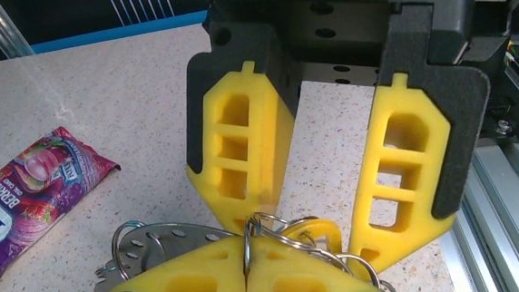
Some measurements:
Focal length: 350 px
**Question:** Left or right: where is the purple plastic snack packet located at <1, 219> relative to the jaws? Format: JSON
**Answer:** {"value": "left"}

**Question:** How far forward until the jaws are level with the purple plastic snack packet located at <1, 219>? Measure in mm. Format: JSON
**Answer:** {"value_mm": 199}

